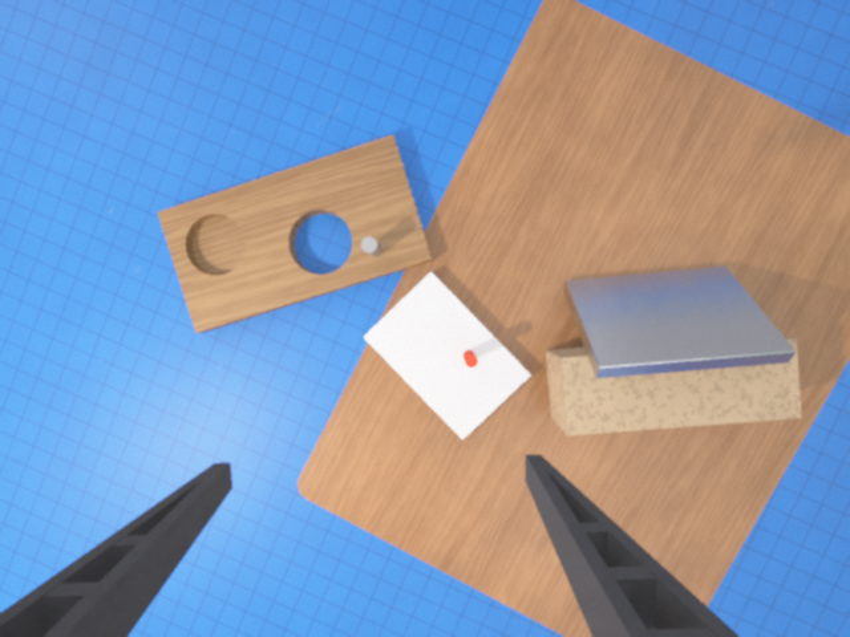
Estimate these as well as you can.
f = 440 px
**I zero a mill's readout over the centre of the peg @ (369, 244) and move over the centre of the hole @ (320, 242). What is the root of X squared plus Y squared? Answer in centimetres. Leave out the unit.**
3.6

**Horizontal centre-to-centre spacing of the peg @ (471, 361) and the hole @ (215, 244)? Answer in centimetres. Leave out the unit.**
17.6

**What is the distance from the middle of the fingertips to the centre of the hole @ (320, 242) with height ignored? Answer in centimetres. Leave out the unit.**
10.1

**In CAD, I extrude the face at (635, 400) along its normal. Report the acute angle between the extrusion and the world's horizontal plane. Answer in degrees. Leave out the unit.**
90

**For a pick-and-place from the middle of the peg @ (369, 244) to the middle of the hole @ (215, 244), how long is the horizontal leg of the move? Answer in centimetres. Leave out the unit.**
10.3

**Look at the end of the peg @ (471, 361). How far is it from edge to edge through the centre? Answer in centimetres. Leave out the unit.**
0.7

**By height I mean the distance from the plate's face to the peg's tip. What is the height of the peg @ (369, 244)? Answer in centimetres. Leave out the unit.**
2.4

